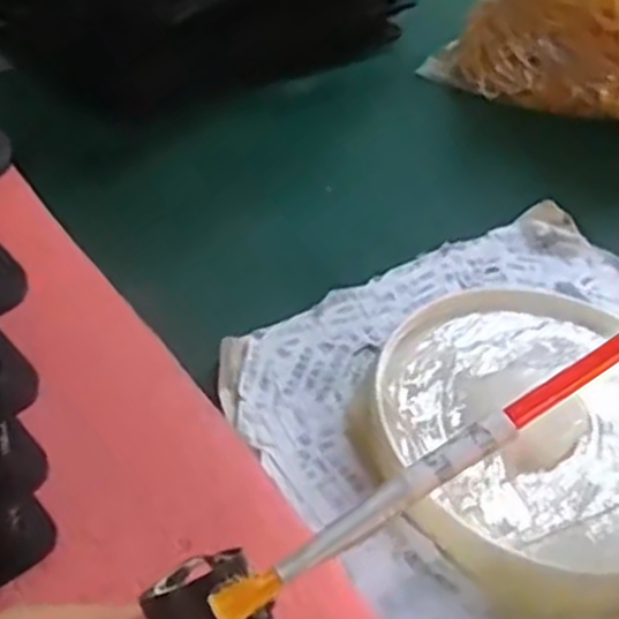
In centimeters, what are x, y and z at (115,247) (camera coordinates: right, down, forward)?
(-8.9, -2.9, 39.6)

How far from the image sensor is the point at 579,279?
38.0 centimetres

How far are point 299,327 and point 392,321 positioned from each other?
0.038 meters

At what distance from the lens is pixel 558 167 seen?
524 millimetres

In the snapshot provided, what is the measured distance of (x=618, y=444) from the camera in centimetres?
30.7

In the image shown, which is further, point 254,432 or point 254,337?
point 254,337

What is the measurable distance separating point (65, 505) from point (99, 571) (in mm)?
24

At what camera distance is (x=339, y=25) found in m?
0.469

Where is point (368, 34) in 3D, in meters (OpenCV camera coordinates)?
(0.033, -0.154, 0.490)

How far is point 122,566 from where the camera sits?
25.5 cm

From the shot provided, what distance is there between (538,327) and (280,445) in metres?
0.112

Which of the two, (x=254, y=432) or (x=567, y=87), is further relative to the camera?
(x=567, y=87)

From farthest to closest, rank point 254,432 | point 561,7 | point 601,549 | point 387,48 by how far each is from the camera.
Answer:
1. point 387,48
2. point 561,7
3. point 254,432
4. point 601,549

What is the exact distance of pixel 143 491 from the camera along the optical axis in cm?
27.3

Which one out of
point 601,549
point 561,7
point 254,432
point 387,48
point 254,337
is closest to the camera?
point 601,549

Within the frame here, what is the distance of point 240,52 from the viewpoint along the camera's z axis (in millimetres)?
422

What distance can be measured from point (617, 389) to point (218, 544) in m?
0.157

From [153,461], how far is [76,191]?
0.159 meters

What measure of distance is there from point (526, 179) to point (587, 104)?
0.231ft

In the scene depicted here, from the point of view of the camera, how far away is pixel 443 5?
61.6 centimetres

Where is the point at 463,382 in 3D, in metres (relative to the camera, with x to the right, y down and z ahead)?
(0.054, 0.026, 0.316)

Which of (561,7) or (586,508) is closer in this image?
(586,508)

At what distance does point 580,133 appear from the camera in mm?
516
